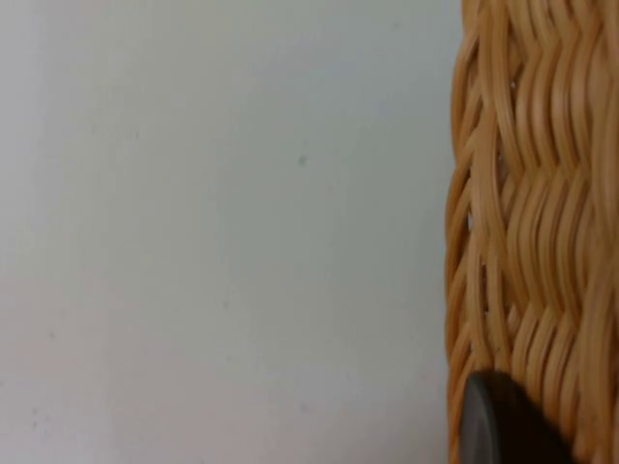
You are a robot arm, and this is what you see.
Input: Between the spot at 396,270 and the spot at 23,364, which is nearer the lens?
Output: The spot at 23,364
Input: Between the spot at 356,108 and the spot at 121,82, which is nearer the lens?
Output: The spot at 121,82
Input: what depth is the spot at 218,40 at
Output: ~17.7 cm
Input: Give the depth of the spot at 72,78 relative to the camera.
Output: ~16.1 cm
Input: Please give distance of the spot at 23,364 from the spot at 396,270.
Output: ~11.4 cm
Input: Camera-to-spot at 234,381 range?
Output: ~17.6 cm
Input: how far is it the spot at 234,381 to the spot at 218,40
Output: ~10.1 cm
Input: Checking: how far is the spot at 356,108 from the spot at 72,78?
Output: ~8.7 cm
